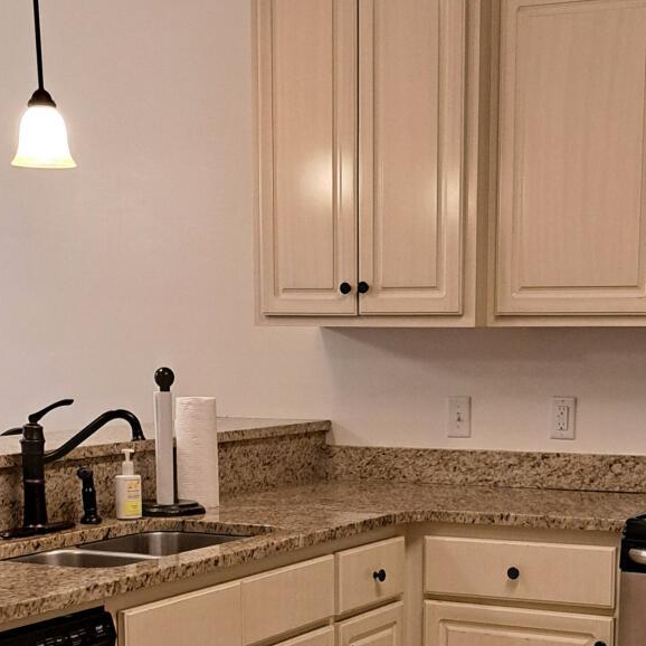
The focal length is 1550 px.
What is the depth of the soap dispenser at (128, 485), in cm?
378.9
